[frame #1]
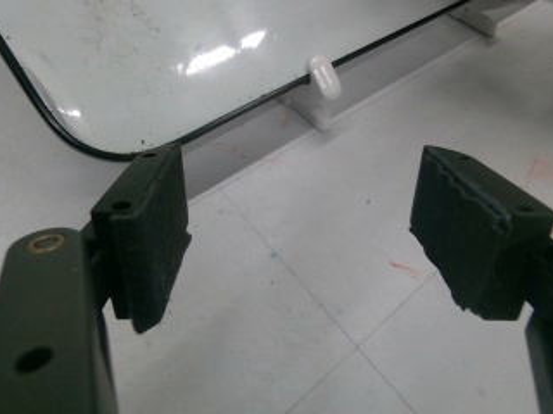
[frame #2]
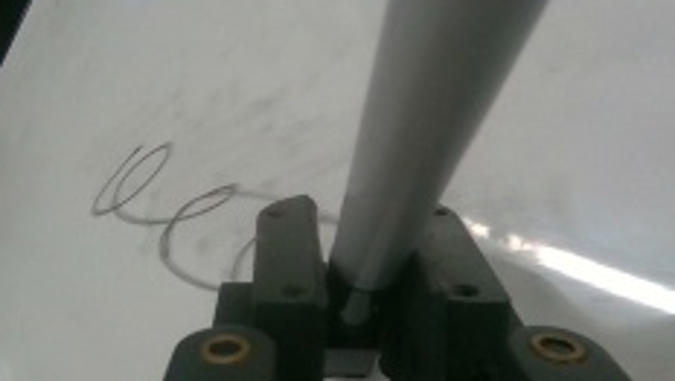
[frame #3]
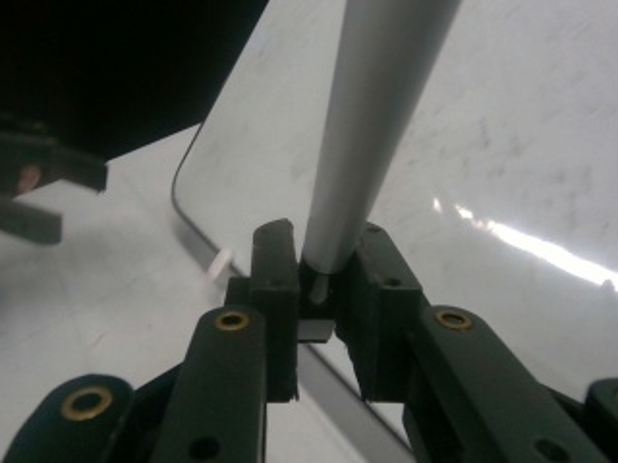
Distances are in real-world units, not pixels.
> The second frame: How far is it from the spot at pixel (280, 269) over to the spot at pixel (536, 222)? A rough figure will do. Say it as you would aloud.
five centimetres
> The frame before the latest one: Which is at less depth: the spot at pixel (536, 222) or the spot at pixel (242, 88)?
the spot at pixel (536, 222)
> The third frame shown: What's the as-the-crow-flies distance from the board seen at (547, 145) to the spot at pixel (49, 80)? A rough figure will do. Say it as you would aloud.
fifty-one centimetres
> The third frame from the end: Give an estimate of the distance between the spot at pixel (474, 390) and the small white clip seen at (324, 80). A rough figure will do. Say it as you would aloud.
fifteen centimetres
